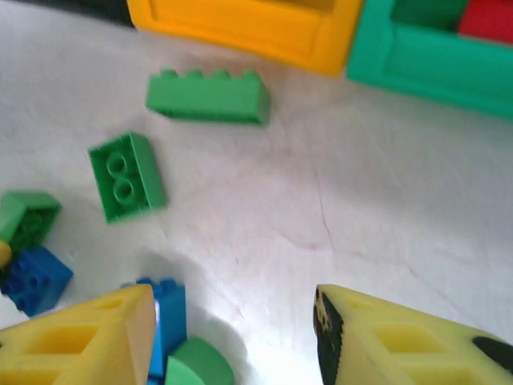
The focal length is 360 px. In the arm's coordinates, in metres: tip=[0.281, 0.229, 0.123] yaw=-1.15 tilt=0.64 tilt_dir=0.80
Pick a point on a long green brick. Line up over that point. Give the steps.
Long green brick: at (219, 96)
Going straight down, the gripper lands at: (286, 256)
Gap right in the image ≈ -0.028 m
Gap up in the image ≈ 0.085 m
Image right, in the arm's axes = (cos(yaw), sin(yaw)) = (cos(-1.15), sin(-1.15)) = (0.408, -0.913)
Image up, in the arm's axes = (-sin(yaw), cos(yaw)) = (0.913, 0.408)
Move = gap right × image right + gap up × image up = -0.028 × (0.408, -0.913) + 0.085 × (0.913, 0.408) = (0.066, 0.060) m
New position = tip + move = (0.281, 0.229) + (0.066, 0.060) = (0.347, 0.289) m
Length of the move = √(0.066² + 0.060²) = 0.089 m
Lined up already (within 0.02 m)? 0.089 ≥ 0.02, so no
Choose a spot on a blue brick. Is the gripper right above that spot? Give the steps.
Blue brick: at (36, 281)
Going straight down, the gripper lands at: (286, 256)
Gap right in the image ≈ -0.157 m
Gap up in the image ≈ -0.017 m
Image right, in the arm's axes = (cos(yaw), sin(yaw)) = (cos(-1.15), sin(-1.15)) = (0.408, -0.913)
Image up, in the arm's axes = (-sin(yaw), cos(yaw)) = (0.913, 0.408)
Move = gap right × image right + gap up × image up = -0.157 × (0.408, -0.913) + (-0.017) × (0.913, 0.408) = (-0.080, 0.136) m
New position = tip + move = (0.281, 0.229) + (-0.080, 0.136) = (0.201, 0.365) m
Length of the move = √((-0.080)² + 0.136²) = 0.158 m
Lined up (within 0.02 m)? 0.158 ≥ 0.02, so no
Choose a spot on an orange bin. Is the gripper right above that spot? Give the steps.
Orange bin: at (301, 25)
Going straight down, the gripper lands at: (286, 256)
Gap right in the image ≈ 0.016 m
Gap up in the image ≈ 0.109 m
Image right, in the arm's axes = (cos(yaw), sin(yaw)) = (cos(-1.15), sin(-1.15)) = (0.408, -0.913)
Image up, in the arm's axes = (-sin(yaw), cos(yaw)) = (0.913, 0.408)
Move = gap right × image right + gap up × image up = 0.016 × (0.408, -0.913) + 0.109 × (0.913, 0.408) = (0.106, 0.030) m
New position = tip + move = (0.281, 0.229) + (0.106, 0.030) = (0.387, 0.259) m
Length of the move = √(0.106² + 0.030²) = 0.110 m
Lined up (within 0.02 m)? 0.110 ≥ 0.02, so no
